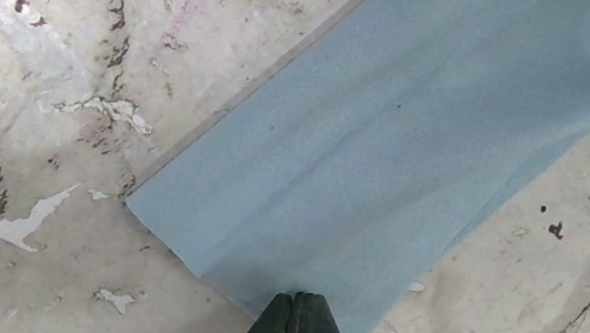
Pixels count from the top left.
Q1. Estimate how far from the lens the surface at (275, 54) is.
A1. 13.6 cm

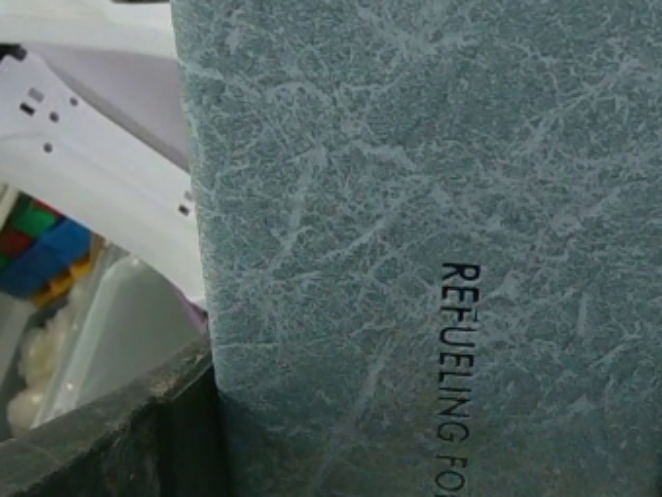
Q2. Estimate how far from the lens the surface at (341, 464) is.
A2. 12.3 cm

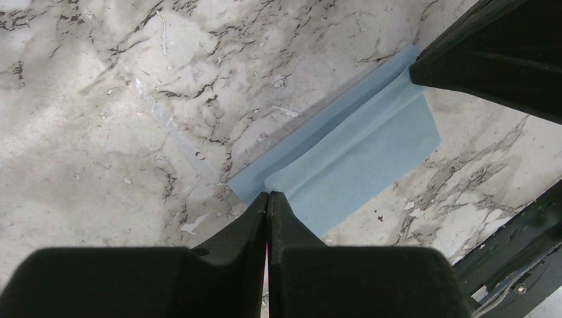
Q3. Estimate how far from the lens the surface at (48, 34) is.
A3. 12.8 cm

